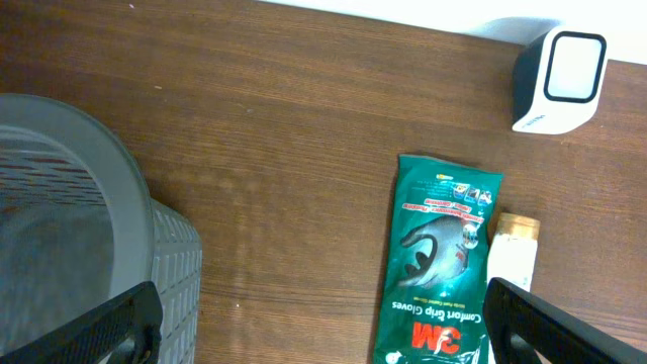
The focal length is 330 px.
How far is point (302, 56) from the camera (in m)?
0.473
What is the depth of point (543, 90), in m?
0.420
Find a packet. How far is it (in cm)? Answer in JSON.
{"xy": [432, 332], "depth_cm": 40.4}
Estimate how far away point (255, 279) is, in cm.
41.9
